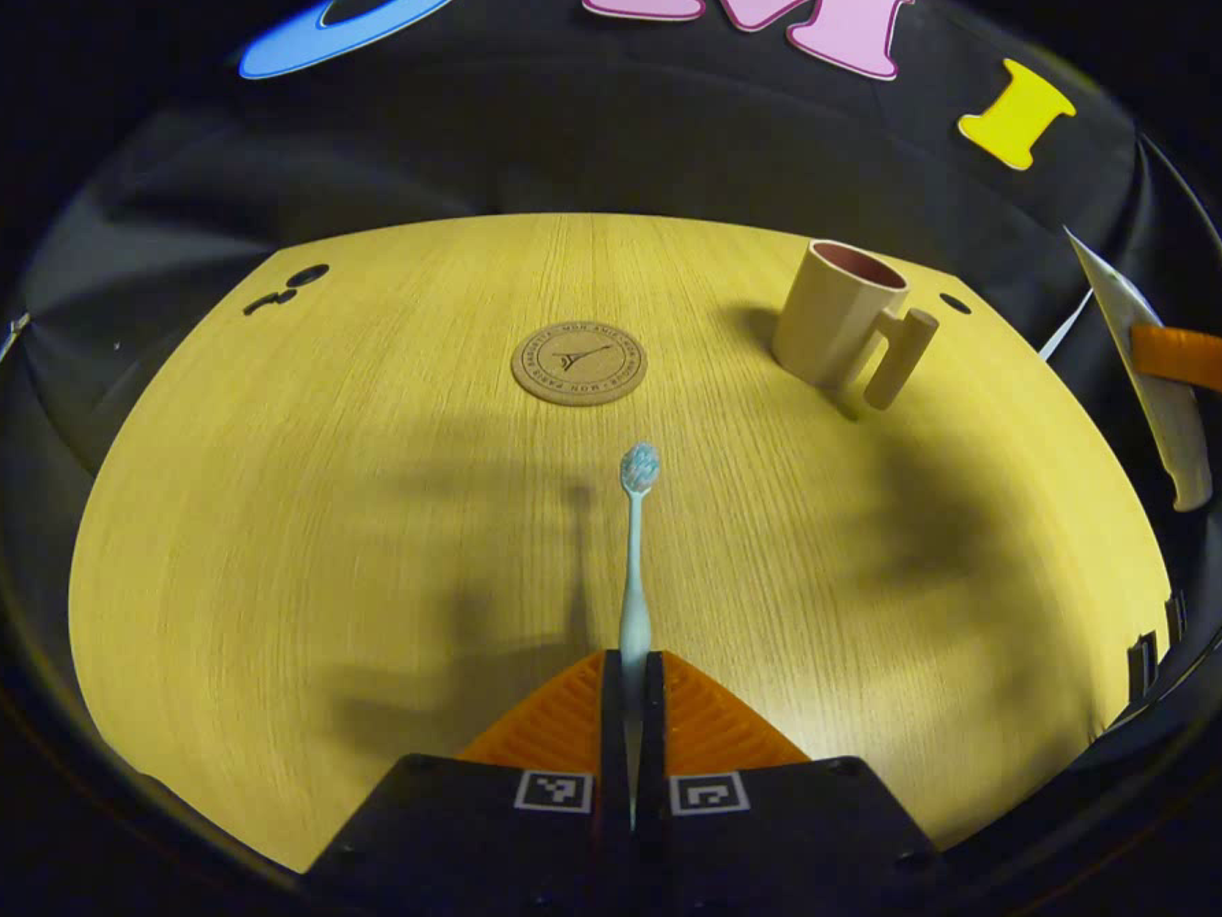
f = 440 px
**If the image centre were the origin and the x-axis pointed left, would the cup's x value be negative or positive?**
Negative

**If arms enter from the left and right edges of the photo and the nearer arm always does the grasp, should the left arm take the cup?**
No

